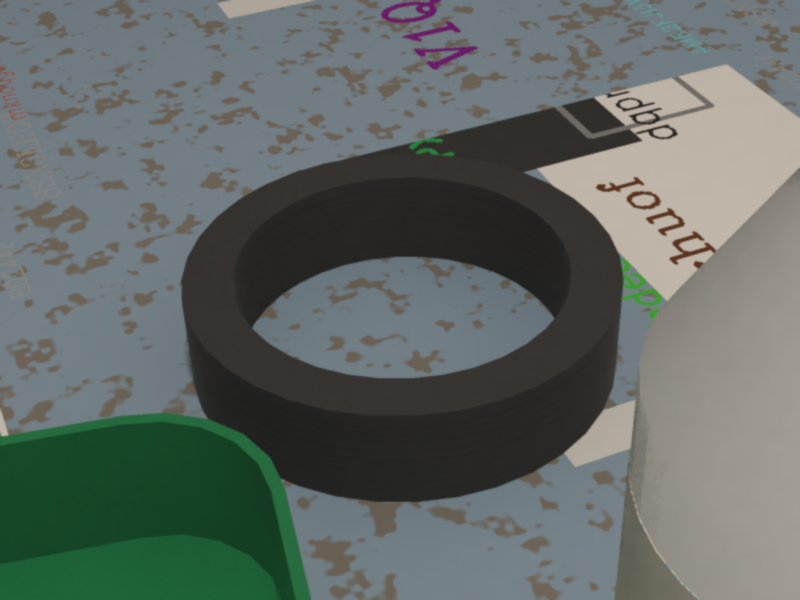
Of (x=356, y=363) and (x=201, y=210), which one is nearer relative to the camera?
(x=356, y=363)

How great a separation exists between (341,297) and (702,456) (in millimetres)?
206

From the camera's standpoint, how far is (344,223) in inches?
13.64

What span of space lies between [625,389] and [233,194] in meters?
0.129

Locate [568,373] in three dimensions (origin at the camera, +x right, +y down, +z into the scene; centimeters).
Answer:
(3.4, 1.5, 28.4)

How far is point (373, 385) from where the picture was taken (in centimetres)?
28.0

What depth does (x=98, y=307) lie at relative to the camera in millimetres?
343

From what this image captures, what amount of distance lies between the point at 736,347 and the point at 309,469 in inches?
6.19

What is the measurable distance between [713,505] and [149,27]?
0.362 metres

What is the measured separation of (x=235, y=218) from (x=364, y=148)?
3.14 inches

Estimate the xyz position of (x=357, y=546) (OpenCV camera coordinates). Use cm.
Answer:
(-0.9, 4.9, 27.8)

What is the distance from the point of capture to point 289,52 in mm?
448

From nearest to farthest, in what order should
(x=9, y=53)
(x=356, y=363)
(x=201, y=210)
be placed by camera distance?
(x=356, y=363), (x=201, y=210), (x=9, y=53)

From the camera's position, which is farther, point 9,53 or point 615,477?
point 9,53

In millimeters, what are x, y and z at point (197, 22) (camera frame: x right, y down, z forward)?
(-68, -93, 468)

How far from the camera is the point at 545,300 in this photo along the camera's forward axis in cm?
33.7

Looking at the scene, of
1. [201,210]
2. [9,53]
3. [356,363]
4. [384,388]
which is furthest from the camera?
[9,53]

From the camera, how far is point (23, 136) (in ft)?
1.346

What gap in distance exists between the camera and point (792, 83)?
423 mm

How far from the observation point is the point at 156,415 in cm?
26.0

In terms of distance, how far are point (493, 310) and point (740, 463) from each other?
19.9cm

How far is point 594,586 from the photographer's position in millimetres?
268
